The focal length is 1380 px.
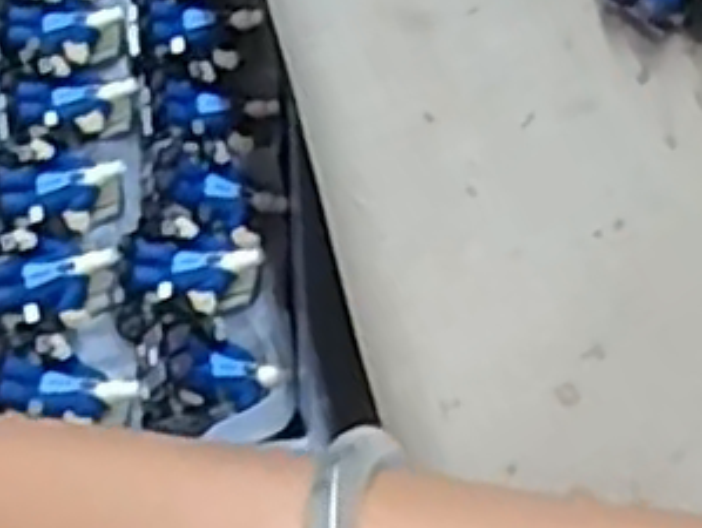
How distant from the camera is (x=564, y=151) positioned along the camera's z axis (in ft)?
1.419

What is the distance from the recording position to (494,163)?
43.0 cm

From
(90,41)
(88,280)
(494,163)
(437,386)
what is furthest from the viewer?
(90,41)

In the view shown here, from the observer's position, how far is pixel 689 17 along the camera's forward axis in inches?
17.97

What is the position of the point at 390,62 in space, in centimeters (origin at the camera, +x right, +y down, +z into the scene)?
(1.3, -6.6, 45.1)

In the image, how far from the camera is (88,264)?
60.9cm

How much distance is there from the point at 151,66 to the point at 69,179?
0.249 ft

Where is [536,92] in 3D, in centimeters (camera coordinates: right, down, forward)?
(6.0, -5.6, 44.6)

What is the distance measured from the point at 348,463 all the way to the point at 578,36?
0.214 metres

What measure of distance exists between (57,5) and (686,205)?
1.287 feet

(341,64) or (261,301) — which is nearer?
(341,64)

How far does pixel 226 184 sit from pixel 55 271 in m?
0.087

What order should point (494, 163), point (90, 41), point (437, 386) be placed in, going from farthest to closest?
point (90, 41), point (494, 163), point (437, 386)

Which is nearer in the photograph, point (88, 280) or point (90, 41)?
point (88, 280)

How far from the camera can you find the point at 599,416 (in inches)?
15.01

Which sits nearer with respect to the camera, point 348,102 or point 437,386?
point 437,386

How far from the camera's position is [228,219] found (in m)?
0.626

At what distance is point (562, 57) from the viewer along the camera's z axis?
1.490 ft

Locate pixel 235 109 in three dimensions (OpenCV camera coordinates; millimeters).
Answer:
(-56, -75, 673)

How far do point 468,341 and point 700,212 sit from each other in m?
0.088

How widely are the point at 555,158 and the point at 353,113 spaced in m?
0.066

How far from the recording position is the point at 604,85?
0.449 m

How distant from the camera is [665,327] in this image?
0.397 metres
